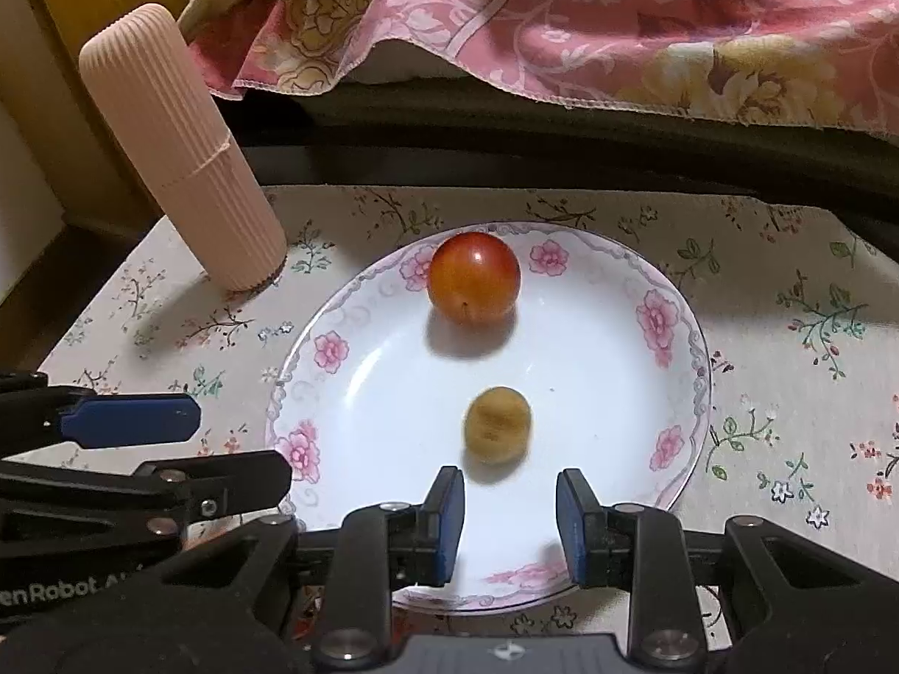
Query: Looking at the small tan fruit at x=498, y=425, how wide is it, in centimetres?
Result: The small tan fruit at x=498, y=425: about 2.6 centimetres.
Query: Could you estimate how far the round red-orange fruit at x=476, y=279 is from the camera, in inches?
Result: I'd say 9.0 inches.
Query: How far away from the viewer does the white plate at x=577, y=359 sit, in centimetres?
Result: 24.1 centimetres from the camera.
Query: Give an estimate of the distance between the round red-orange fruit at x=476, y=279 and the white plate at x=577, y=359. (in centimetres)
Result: About 5.7 centimetres apart.
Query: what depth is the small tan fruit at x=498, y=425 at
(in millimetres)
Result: I'd say 206 millimetres.
